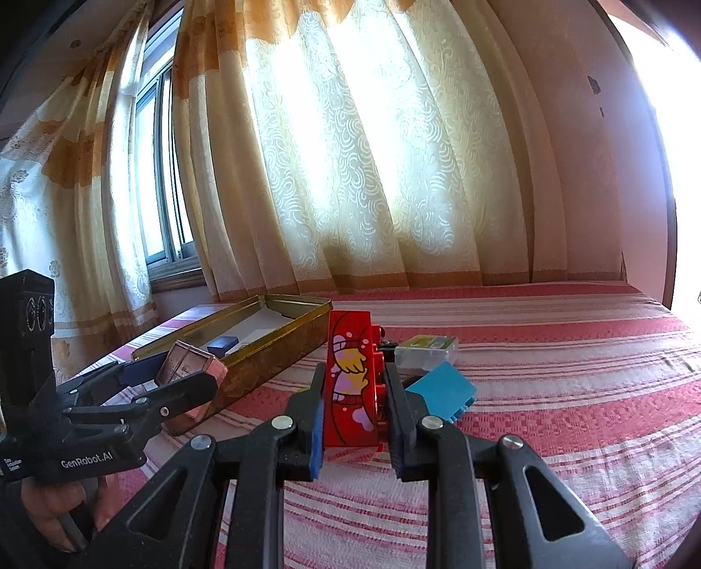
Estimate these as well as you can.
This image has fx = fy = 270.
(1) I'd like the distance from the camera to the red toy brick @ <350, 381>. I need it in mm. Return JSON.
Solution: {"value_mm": 100}
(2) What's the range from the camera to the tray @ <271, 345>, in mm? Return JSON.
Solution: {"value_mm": 307}
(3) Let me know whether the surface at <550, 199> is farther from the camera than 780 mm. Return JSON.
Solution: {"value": false}
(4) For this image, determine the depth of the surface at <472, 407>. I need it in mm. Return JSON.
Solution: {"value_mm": 207}
